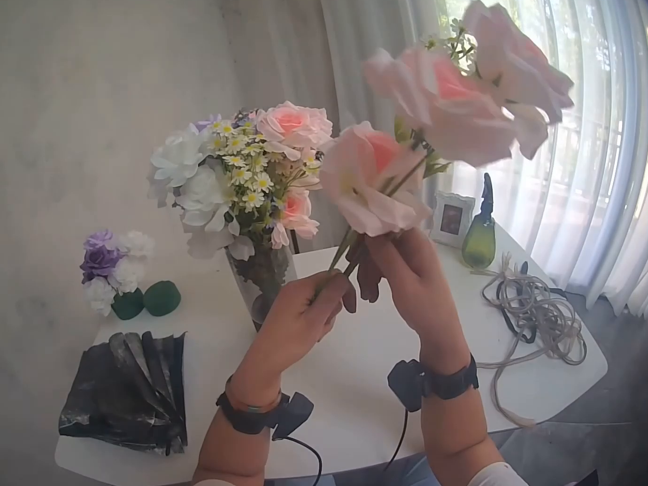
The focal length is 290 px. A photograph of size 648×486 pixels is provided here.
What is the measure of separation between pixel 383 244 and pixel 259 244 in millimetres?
197

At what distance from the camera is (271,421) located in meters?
0.276

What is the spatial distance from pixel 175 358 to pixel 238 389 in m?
0.317

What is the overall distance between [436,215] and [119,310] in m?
0.856

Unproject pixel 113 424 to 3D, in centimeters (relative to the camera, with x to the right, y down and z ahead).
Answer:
(-33.5, 30.3, 30.7)

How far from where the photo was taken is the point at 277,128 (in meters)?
0.291

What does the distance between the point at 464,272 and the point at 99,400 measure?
31.39 inches

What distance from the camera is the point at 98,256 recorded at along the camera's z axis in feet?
1.559

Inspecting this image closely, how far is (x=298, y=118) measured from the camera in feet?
0.994

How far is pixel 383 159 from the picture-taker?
0.167 metres

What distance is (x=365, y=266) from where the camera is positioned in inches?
10.73

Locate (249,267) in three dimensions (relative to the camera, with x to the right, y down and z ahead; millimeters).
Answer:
(-104, 35, 398)

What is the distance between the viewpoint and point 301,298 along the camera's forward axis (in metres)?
0.257

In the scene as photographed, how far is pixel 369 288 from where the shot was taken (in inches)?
10.73

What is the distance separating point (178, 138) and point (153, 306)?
20.56 inches

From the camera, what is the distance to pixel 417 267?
0.228 meters

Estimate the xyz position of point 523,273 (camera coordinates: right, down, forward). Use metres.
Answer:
(0.480, 0.064, 0.563)
